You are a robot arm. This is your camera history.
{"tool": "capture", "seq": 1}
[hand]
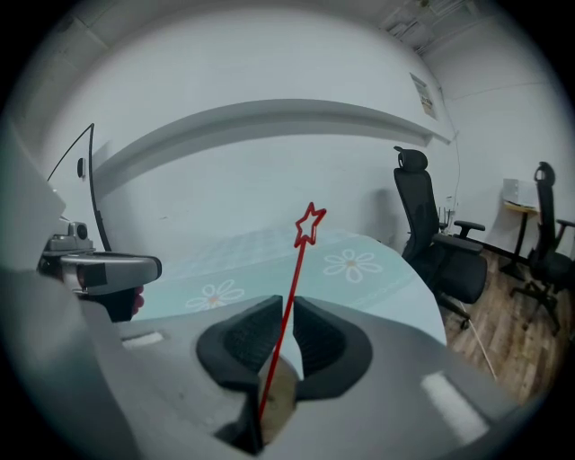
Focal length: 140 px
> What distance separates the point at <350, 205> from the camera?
Its depth is about 98.7 centimetres.
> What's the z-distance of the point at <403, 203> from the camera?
Maybe 65.6 centimetres.
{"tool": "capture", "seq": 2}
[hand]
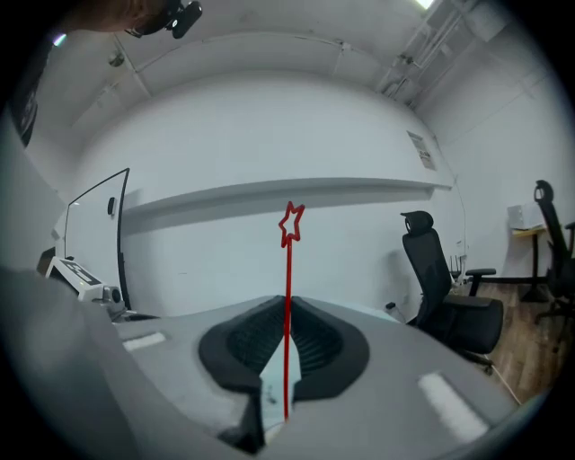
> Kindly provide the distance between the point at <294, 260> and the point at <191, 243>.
I get 73.7 centimetres.
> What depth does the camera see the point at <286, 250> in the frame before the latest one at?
Roughly 51.0 centimetres from the viewpoint.
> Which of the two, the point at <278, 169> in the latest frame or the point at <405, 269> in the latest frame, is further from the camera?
It would be the point at <405, 269> in the latest frame.
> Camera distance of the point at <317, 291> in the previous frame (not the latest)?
Depth: 28.8 centimetres.
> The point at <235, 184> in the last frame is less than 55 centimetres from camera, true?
no
